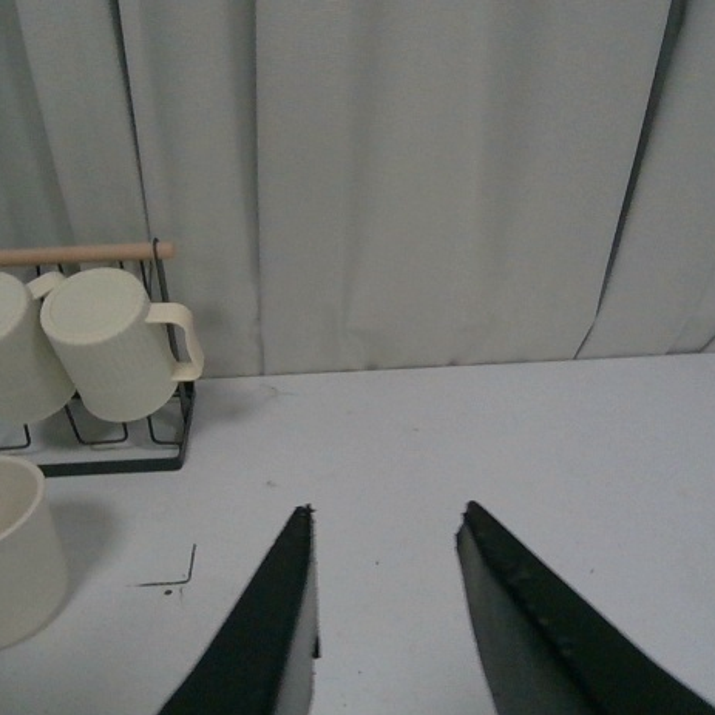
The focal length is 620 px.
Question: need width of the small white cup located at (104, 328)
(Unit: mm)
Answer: ~88mm.

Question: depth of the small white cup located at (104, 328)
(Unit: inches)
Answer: ~16.5in.

